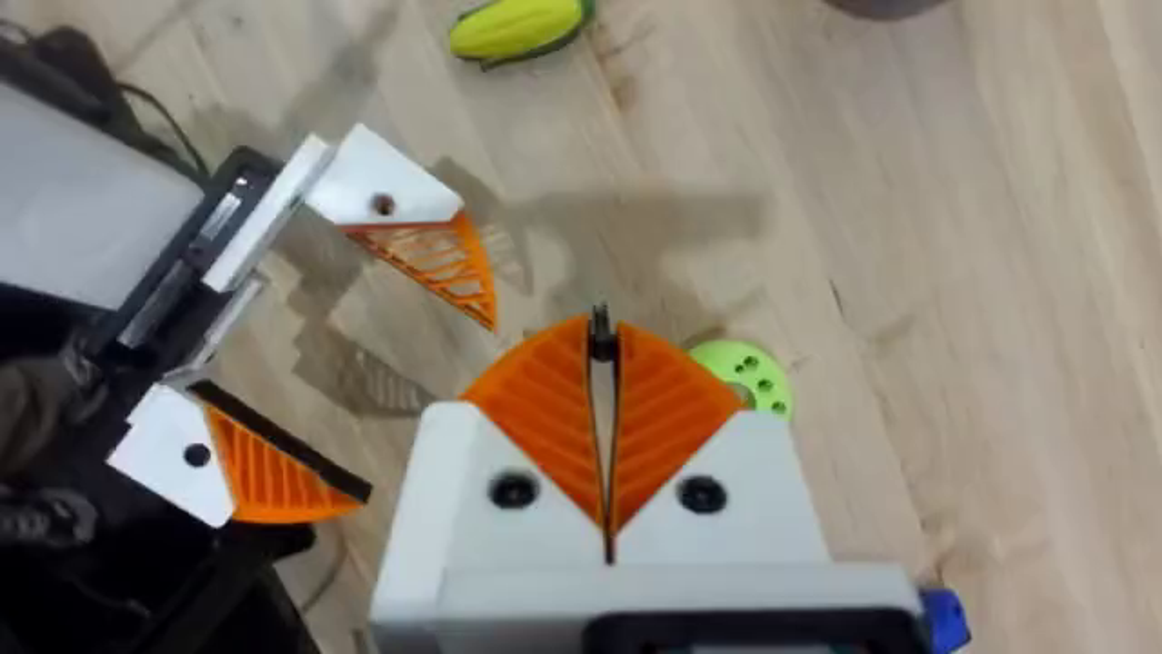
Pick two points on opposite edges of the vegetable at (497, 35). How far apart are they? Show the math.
True size ≈ 8.0 cm
Opposite edges: (449, 35), (578, 35)
Apparent size = 578 - 449 = 129 px
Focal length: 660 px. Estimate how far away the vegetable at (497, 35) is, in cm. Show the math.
Depth = focal length · true size / apparent size = 660 · 8.0 / 129 = 40.9 cm
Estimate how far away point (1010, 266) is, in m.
0.463
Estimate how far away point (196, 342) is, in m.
0.285
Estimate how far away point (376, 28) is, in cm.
42.5
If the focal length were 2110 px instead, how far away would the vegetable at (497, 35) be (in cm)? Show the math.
Depth = focal length · true size / apparent size = 2110 · 8.0 / 129 = 130.9 cm
